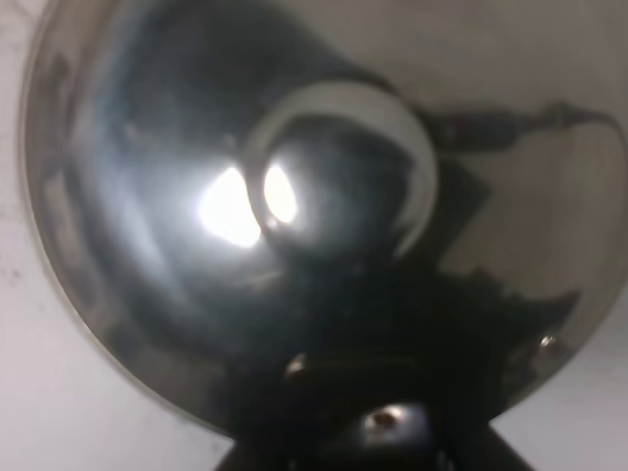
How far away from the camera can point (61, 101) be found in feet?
0.590

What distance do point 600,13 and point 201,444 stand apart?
0.484ft

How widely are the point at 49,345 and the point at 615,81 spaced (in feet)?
0.519

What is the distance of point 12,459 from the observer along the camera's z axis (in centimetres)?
19.8

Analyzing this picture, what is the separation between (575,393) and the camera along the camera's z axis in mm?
184

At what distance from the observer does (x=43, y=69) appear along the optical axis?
183mm

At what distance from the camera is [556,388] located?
0.184 meters

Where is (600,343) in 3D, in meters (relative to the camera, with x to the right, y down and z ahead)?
(0.072, 0.027, 0.182)

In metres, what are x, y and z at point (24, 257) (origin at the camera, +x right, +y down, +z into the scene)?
(-0.076, 0.006, 0.192)

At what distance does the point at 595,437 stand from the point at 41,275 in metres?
0.150

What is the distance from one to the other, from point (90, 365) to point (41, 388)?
0.050ft

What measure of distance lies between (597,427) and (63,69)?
16.2 cm

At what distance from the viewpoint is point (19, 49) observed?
0.186m

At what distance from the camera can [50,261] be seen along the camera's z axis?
0.620ft

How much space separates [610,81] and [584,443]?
91 mm

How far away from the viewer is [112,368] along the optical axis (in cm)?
19.2

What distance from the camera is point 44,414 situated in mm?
196

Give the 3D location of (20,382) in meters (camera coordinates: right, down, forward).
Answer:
(-0.078, 0.039, 0.195)
